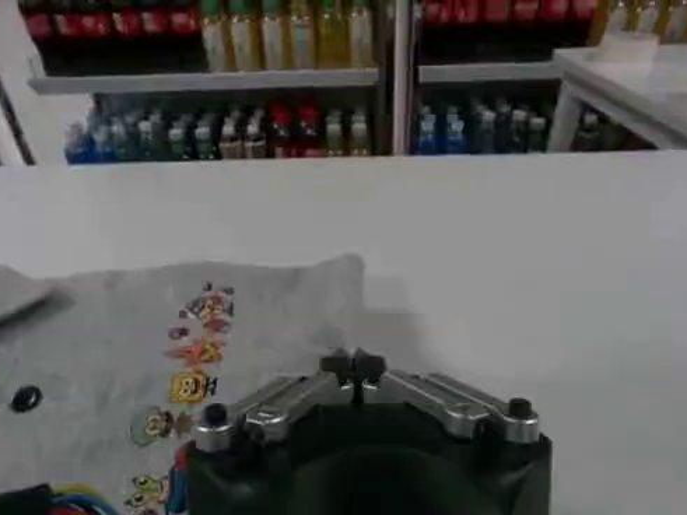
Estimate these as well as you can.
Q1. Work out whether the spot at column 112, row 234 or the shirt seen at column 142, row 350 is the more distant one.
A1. the spot at column 112, row 234

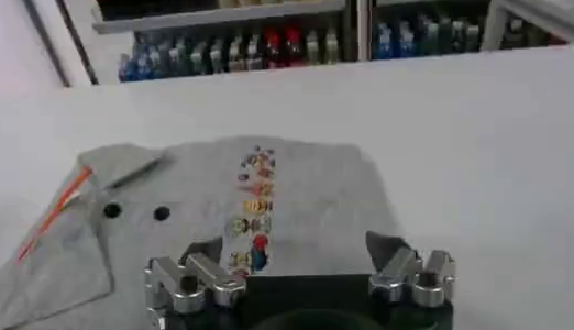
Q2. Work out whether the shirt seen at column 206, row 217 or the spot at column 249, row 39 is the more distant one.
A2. the spot at column 249, row 39

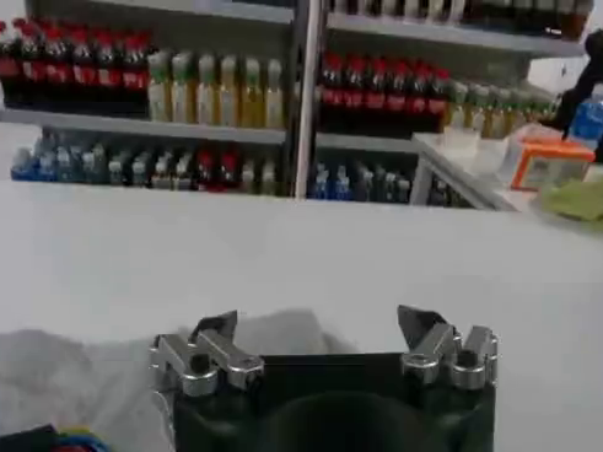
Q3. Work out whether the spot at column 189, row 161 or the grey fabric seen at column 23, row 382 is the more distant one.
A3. the spot at column 189, row 161

